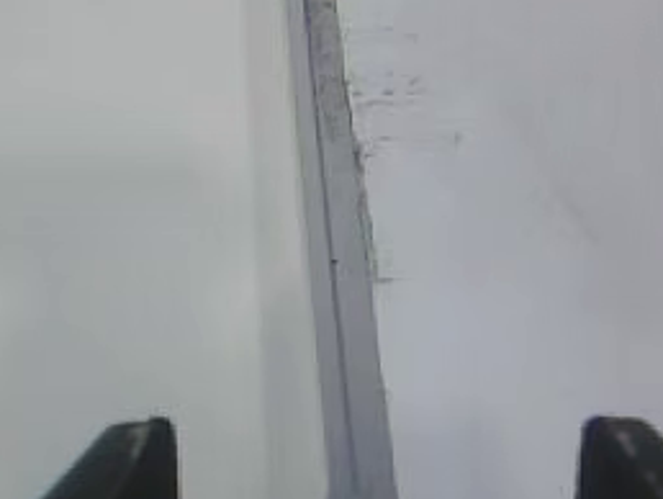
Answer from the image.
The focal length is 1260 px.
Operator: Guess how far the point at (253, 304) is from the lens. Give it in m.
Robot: 0.372
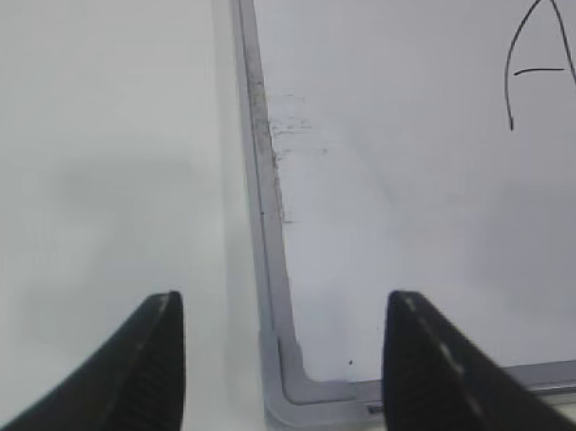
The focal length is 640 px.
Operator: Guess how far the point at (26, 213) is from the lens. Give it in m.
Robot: 0.381
